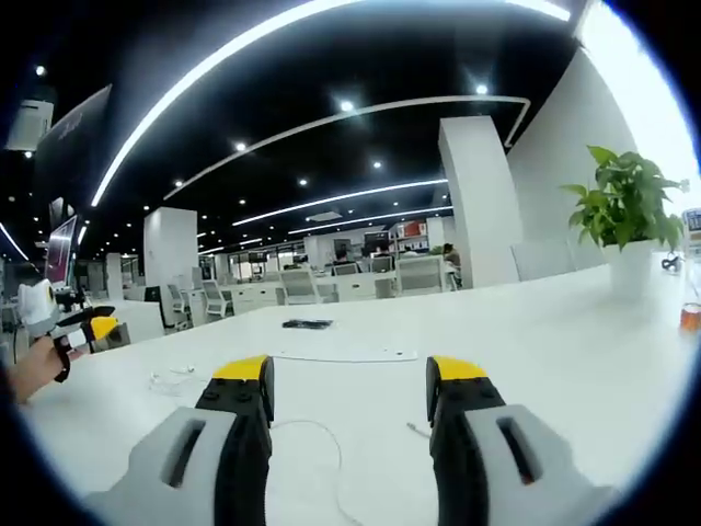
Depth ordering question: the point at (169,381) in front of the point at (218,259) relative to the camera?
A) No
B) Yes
B
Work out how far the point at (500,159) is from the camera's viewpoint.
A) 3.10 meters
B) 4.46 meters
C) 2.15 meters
C
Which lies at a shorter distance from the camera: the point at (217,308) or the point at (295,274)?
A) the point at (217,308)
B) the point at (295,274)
B
